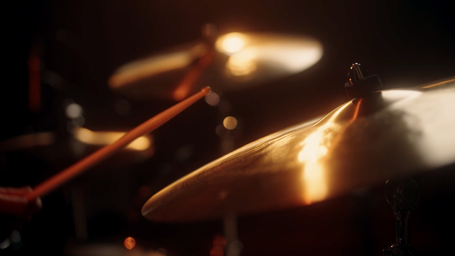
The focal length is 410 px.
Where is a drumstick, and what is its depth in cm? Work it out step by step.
Location: (114, 147)
Edges: (27, 199), (210, 88)
Size in the image = sqrt((210 - 27)^2 + (199 - 88)^2) = 214 px
Real size: about 27.0 cm
Depth = focal length * real size / size in the image = 410 * 27.0 / 214 = 51.7 cm
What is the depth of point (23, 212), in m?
0.519
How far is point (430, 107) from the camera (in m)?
0.435
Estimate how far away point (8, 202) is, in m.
0.510
